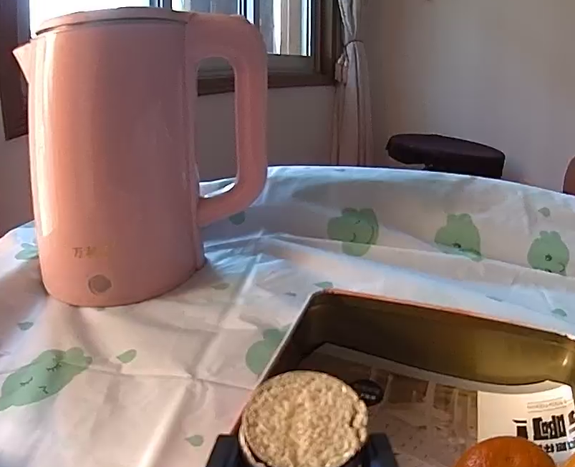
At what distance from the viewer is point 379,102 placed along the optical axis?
252.7 centimetres

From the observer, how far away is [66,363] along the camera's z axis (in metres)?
0.239

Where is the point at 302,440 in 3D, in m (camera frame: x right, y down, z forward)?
(0.004, 0.050, 0.098)

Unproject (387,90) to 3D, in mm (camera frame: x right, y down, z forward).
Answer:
(579, -880, 2491)

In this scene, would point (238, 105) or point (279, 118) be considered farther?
point (279, 118)

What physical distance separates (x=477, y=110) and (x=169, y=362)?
2490mm

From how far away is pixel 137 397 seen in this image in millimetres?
212

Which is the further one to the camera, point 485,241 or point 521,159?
point 521,159

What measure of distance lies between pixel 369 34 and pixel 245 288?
2.386 meters

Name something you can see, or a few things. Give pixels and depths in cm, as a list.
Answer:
- halved brown fruit (303, 430): 10.0 cm
- tin tray (450, 334): 21.5 cm

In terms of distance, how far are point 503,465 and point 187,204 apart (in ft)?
0.913

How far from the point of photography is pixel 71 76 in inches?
10.04

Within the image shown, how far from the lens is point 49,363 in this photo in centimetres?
23.7

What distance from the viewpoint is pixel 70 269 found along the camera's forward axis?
296 mm

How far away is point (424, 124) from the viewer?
2.457 meters

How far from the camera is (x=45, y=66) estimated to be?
9.99 inches

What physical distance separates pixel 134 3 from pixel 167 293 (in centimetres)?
126.9

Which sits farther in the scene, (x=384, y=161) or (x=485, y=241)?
(x=384, y=161)
